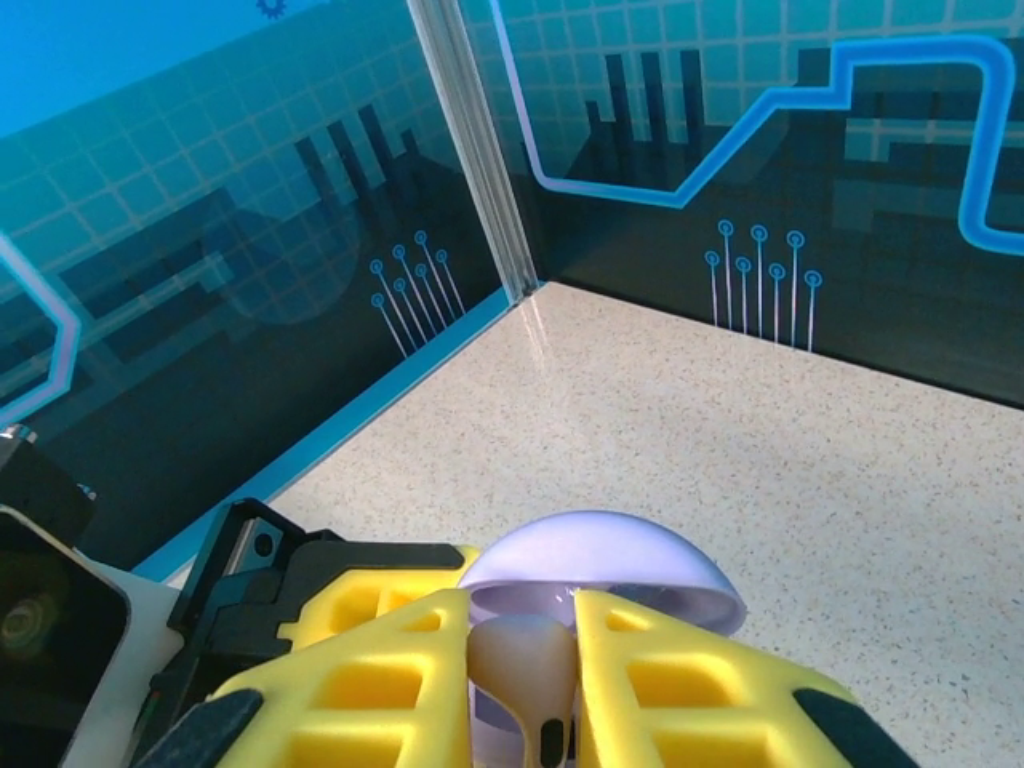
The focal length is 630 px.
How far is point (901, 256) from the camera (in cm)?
52.9
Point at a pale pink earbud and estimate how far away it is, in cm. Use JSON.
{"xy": [536, 674], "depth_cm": 8.4}
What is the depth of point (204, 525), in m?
0.724
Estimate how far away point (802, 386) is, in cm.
61.7
